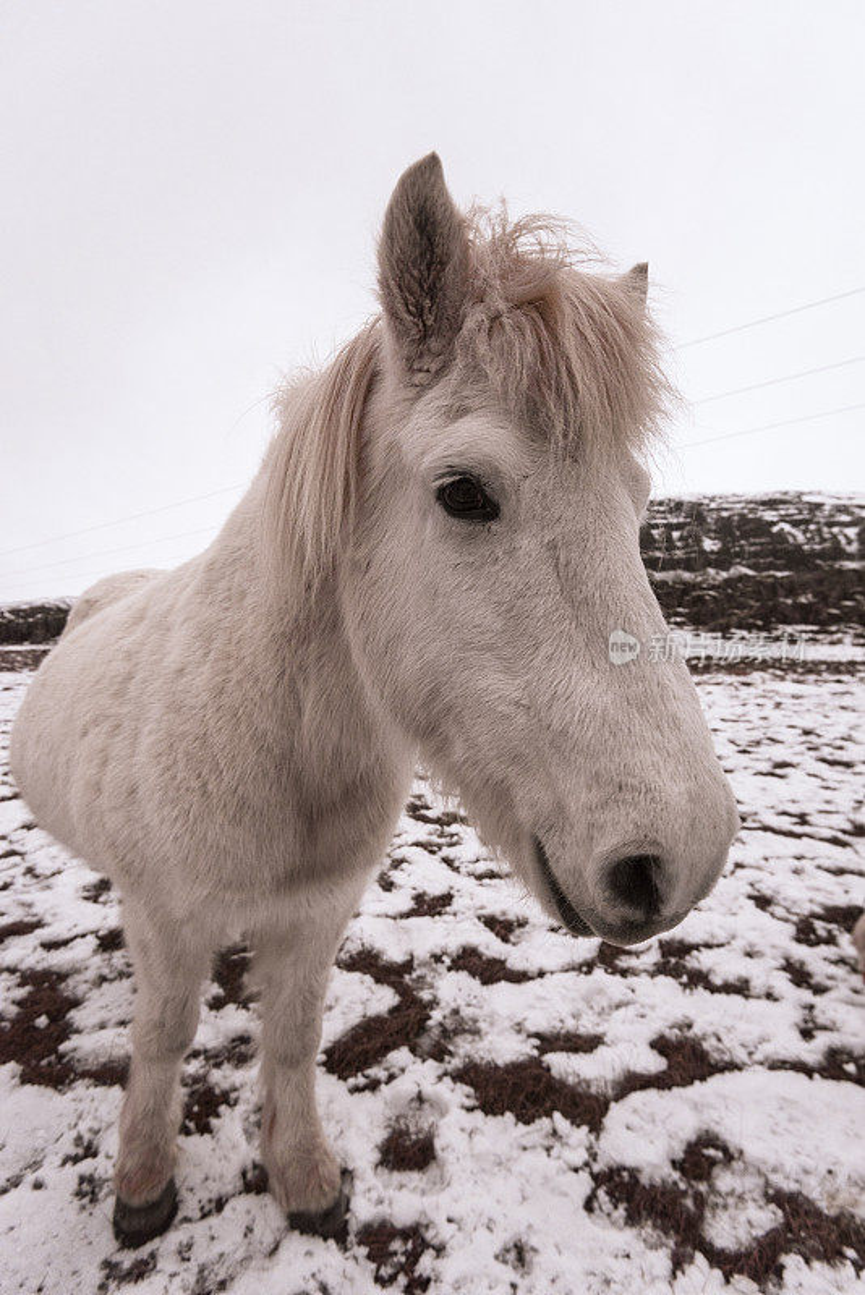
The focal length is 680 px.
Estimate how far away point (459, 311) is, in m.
0.808
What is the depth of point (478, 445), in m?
0.739
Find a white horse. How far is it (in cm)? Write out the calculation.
Location: (386, 664)
Opposite edges: (119, 1231), (588, 275)
Size in the image = √((588 - 119)² + (1231 - 275)²) = 1065 px
Physical size ≈ 135.0 cm
Distance = focal length × physical size / size in the image = 680 × 135.0 / 1065 = 86.2 cm
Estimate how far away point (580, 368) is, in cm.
75.9
